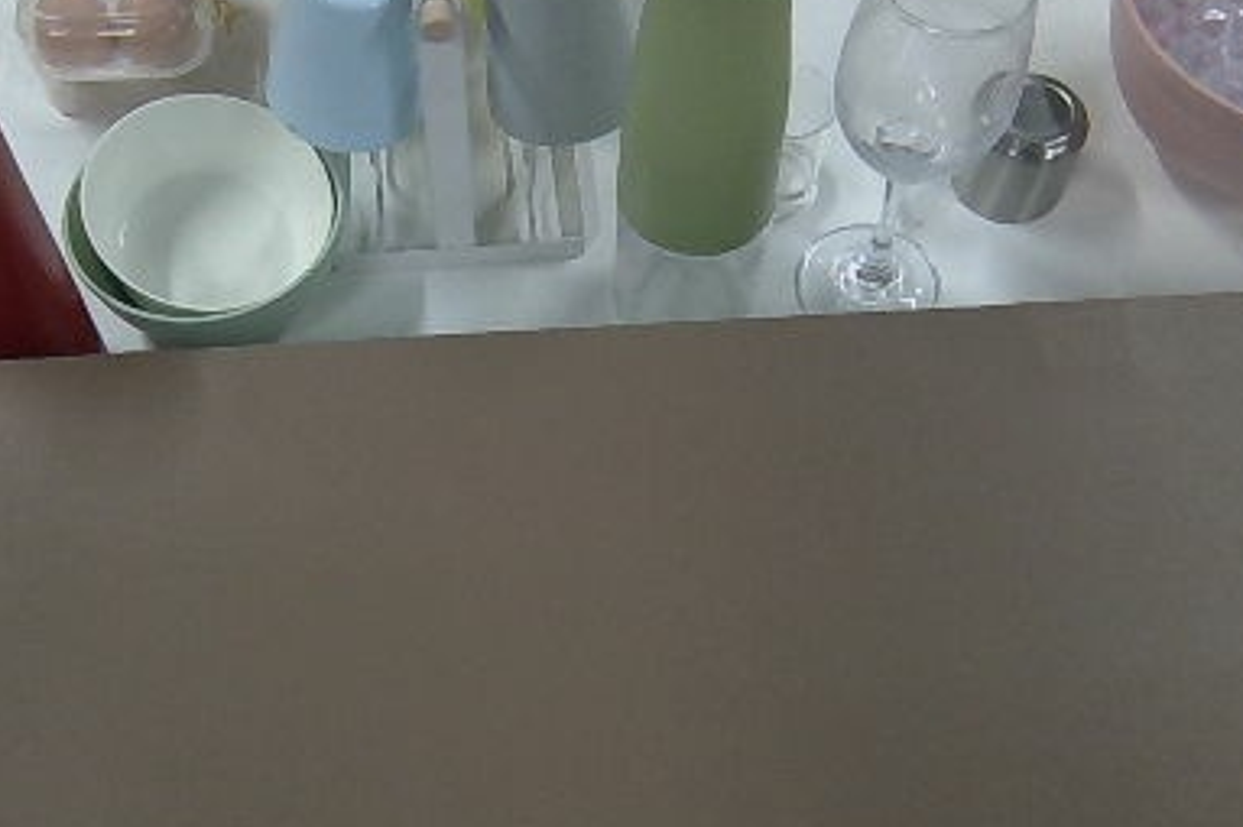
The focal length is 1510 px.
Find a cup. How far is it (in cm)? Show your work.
Location: (342, 53)
Edge pixels: (274, 34), (413, 34)
Apparent size = 413 - 274 = 139 px
Physical size ~ 6.4 cm
Distance = focal length * physical size / apparent size = 1510 * 6.4 / 139 = 69.5 cm
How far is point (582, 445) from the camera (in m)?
0.60
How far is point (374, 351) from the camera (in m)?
0.62
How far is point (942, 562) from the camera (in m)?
0.57
